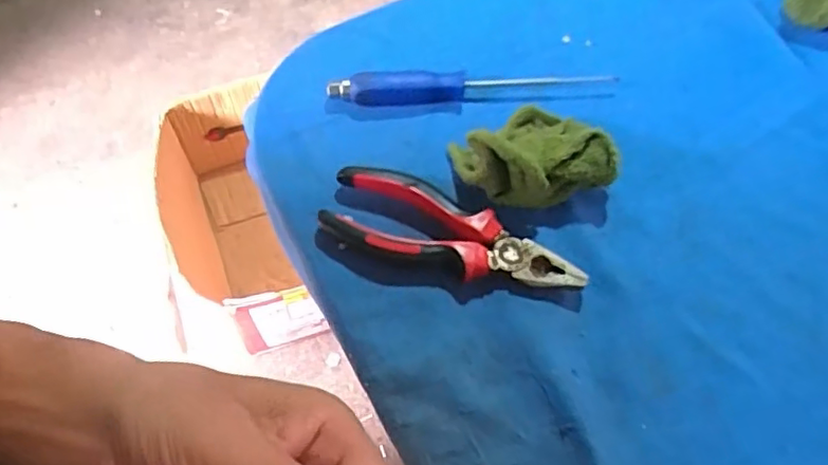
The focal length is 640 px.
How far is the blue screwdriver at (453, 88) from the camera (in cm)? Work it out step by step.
Opposite edges: (326, 86), (612, 86)
Actual size across the view ≈ 19.4 cm
Size in pixels = 612 − 326 = 286 px
Depth = focal length × actual size / size in pixels = 640 × 19.4 / 286 = 43.4 cm
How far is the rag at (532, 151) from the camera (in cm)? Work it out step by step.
Opposite edges: (462, 185), (604, 131)
Actual size across the view ≈ 9.3 cm
Size in pixels = √((604 − 462)² + (185 − 131)²) = 152 px
Depth = focal length × actual size / size in pixels = 640 × 9.3 / 152 = 39.2 cm
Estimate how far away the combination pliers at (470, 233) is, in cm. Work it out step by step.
Opposite edges: (319, 211), (582, 288)
Actual size across the view ≈ 16.6 cm
Size in pixels = √((582 − 319)² + (288 − 211)²) = 274 px
Depth = focal length × actual size / size in pixels = 640 × 16.6 / 274 = 38.8 cm
